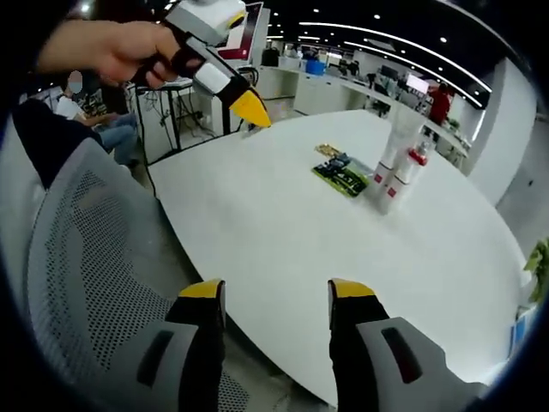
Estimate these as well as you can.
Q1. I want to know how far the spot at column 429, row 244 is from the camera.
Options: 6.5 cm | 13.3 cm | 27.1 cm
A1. 27.1 cm

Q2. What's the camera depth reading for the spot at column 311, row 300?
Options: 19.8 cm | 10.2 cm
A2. 19.8 cm

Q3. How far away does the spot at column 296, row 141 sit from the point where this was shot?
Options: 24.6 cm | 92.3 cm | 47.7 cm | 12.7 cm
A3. 47.7 cm

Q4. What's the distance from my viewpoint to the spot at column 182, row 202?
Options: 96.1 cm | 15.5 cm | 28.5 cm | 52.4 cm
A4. 28.5 cm

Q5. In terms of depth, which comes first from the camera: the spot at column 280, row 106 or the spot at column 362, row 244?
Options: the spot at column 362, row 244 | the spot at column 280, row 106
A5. the spot at column 362, row 244

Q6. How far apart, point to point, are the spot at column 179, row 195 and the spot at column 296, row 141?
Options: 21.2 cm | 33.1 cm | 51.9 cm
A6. 33.1 cm

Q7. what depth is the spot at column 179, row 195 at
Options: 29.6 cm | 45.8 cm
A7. 29.6 cm

